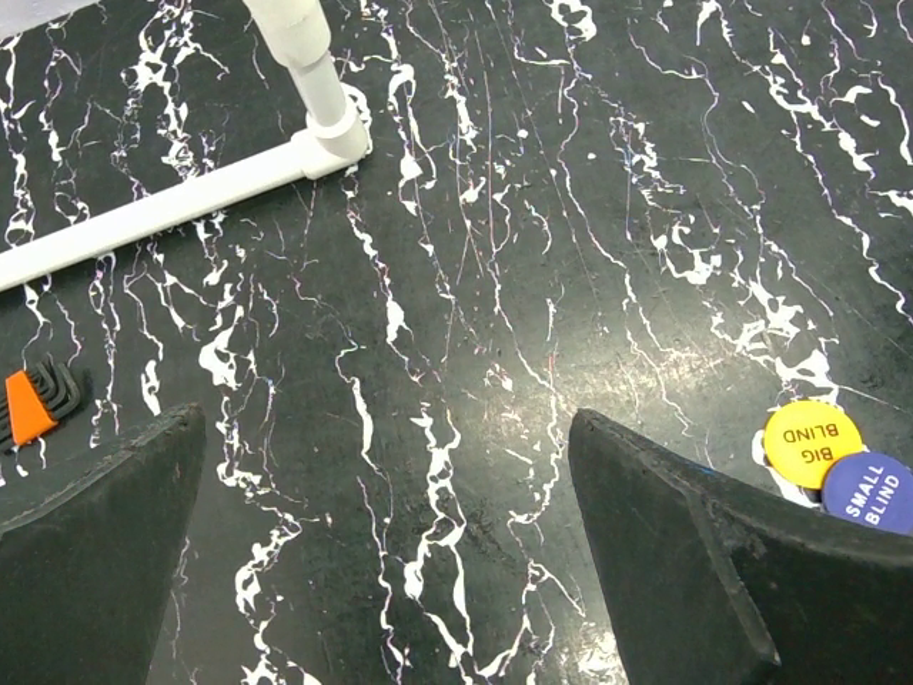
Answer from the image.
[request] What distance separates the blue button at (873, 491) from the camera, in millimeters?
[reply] It's roughly 326 millimeters from the lens.
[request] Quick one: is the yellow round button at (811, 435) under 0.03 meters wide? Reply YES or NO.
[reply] NO
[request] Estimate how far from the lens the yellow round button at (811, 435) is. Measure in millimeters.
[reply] Roughly 341 millimeters from the viewpoint.
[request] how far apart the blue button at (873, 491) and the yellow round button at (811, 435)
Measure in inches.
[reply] I'd say 1.6 inches.
